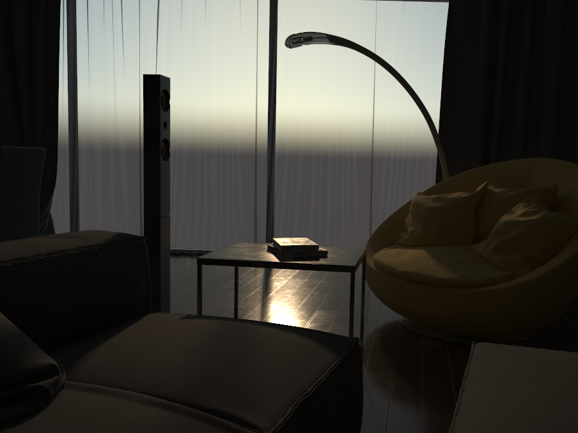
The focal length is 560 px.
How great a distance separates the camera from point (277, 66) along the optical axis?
17.1ft

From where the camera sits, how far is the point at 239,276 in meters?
4.58

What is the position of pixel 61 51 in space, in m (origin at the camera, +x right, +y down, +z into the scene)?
(-2.11, -1.55, 5.56)

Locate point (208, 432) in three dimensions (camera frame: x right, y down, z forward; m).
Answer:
(-0.16, 0.42, 1.12)

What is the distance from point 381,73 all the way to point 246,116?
1.32 m

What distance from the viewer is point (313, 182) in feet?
17.5

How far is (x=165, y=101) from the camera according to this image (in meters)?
2.44

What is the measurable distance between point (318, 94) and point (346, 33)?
62cm

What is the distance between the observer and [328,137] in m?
5.23

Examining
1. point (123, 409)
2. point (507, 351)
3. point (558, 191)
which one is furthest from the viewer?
point (558, 191)

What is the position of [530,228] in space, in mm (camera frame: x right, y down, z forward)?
(1226, 61, 2748)

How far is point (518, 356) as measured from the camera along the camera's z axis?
1541 mm

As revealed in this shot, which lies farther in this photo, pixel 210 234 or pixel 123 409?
pixel 210 234

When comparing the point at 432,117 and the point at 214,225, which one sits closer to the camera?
the point at 432,117

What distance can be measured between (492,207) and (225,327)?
2096mm

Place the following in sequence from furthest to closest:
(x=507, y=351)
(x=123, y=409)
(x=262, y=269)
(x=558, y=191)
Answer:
1. (x=262, y=269)
2. (x=558, y=191)
3. (x=507, y=351)
4. (x=123, y=409)

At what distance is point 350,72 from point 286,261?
343 cm

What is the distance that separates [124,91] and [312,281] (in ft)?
8.72

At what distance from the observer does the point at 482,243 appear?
9.96 feet

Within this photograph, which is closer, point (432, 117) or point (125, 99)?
point (432, 117)

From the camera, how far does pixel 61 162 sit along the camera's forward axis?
18.5ft

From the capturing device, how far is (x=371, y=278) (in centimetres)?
328

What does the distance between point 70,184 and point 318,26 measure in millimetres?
2790
